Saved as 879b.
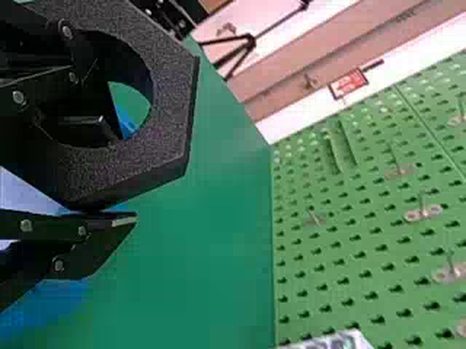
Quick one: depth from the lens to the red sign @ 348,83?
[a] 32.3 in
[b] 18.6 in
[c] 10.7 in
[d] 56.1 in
[d]
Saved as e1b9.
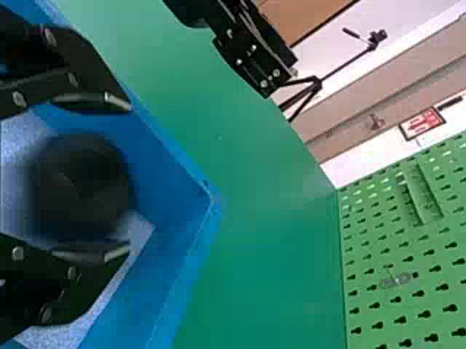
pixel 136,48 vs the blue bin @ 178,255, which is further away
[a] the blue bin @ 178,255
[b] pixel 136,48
[b]
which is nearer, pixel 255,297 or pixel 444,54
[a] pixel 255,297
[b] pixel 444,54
[a]
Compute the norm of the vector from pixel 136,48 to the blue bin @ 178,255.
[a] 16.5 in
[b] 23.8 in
[a]
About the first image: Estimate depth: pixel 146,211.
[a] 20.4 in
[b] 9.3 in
[a]
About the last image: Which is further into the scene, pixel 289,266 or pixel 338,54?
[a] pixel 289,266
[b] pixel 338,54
[b]
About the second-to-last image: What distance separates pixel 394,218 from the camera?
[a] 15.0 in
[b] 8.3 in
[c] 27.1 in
[c]
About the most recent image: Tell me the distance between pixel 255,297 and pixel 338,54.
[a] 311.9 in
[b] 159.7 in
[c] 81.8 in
[c]
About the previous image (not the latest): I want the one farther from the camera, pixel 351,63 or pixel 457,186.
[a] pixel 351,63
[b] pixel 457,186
[a]
